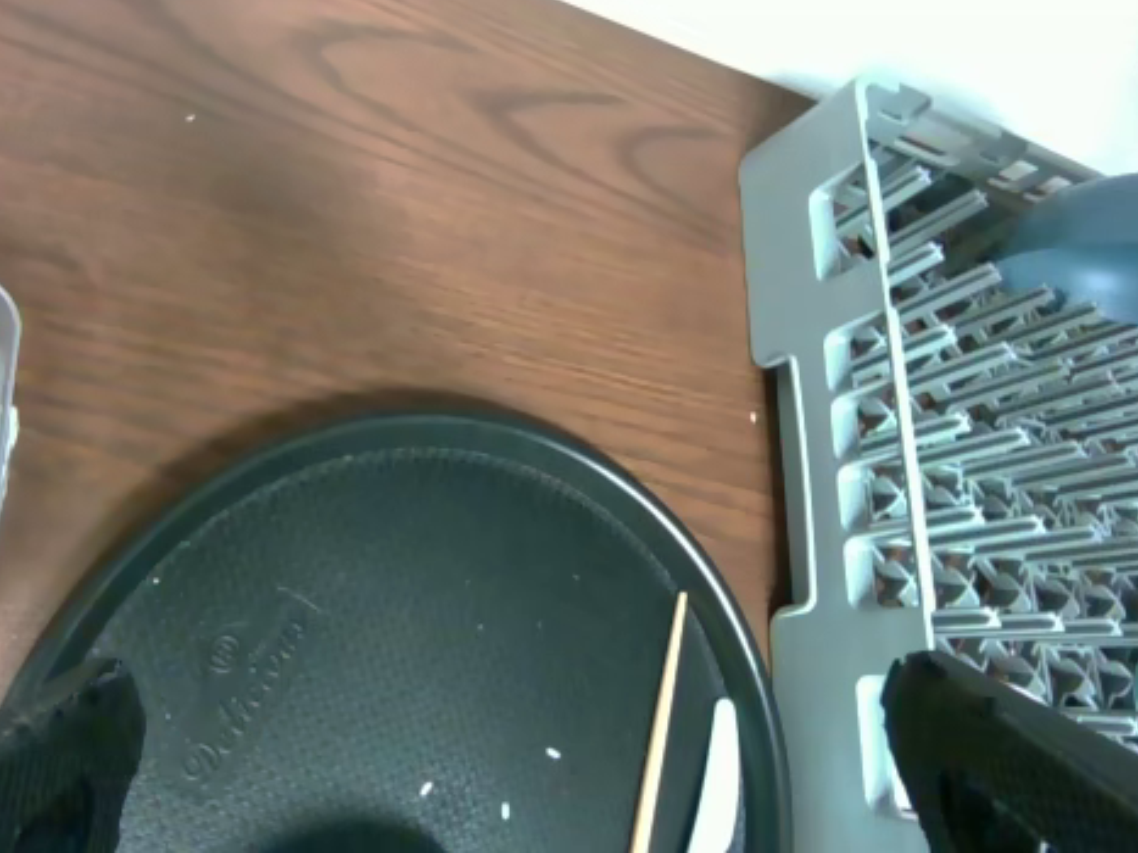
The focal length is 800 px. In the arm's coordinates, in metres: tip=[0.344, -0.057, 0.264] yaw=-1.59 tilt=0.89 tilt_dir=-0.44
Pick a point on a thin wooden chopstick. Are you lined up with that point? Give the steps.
Thin wooden chopstick: at (683, 605)
Where the gripper would land if it went straight down: (220, 686)
Gap right in the picture ≈ 0.231 m
Gap up in the picture ≈ 0.042 m
Picture right, in the arm's axes = (cos(yaw), sin(yaw)) = (cos(-1.59), sin(-1.59)) = (-0.019, -1.000)
Picture up, in the arm's axes = (-sin(yaw), cos(yaw)) = (1.000, -0.019)
Move = gap right × picture right + gap up × picture up = 0.231 × (-0.019, -1.000) + 0.042 × (1.000, -0.019) = (0.038, -0.232) m
New position = tip + move = (0.344, -0.057) + (0.038, -0.232) = (0.382, -0.289) m
Length of the move = √(0.038² + (-0.232)²) = 0.235 m
Lined up (within 0.02 m)? 0.235 ≥ 0.02, so no
